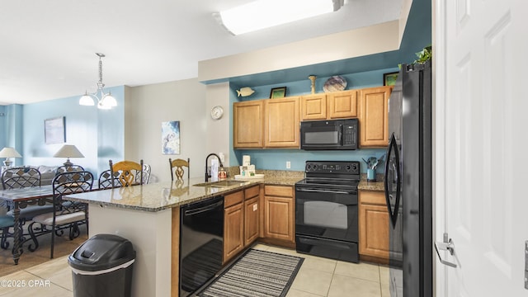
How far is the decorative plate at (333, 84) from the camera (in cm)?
337.7
